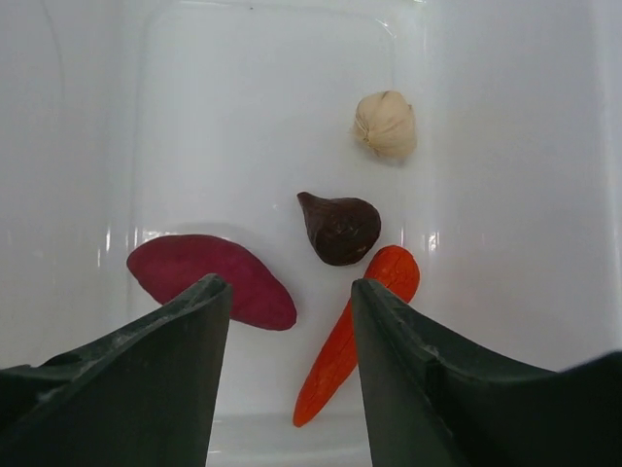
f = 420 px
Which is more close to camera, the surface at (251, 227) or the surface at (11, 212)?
The surface at (11, 212)
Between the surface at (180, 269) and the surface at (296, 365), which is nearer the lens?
The surface at (180, 269)
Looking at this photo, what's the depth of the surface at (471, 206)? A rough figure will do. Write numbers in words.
Two hundred ninety-one millimetres
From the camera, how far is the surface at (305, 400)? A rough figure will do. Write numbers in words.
Two hundred ninety millimetres
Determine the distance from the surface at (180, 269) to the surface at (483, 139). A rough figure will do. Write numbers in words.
Two hundred twelve millimetres
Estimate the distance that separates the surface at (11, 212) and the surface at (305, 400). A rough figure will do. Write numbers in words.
Two hundred twelve millimetres
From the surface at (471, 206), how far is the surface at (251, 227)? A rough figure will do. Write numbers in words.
One hundred fifty-five millimetres
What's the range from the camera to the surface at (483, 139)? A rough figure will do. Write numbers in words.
Two hundred seventy-eight millimetres
